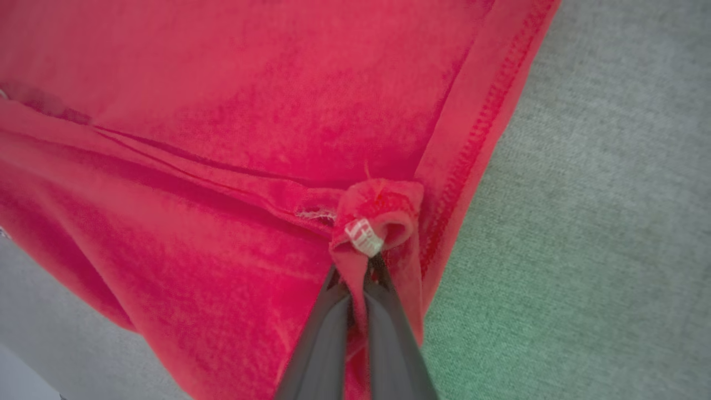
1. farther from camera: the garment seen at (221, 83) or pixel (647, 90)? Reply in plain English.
It's the garment seen at (221, 83).
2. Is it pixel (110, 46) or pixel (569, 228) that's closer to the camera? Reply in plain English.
Pixel (569, 228) is in front.
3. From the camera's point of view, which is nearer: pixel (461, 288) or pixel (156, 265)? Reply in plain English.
Pixel (461, 288) is nearer the lens.
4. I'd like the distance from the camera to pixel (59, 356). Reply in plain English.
Maybe 0.172 m.
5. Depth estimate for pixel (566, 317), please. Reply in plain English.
0.104 m.
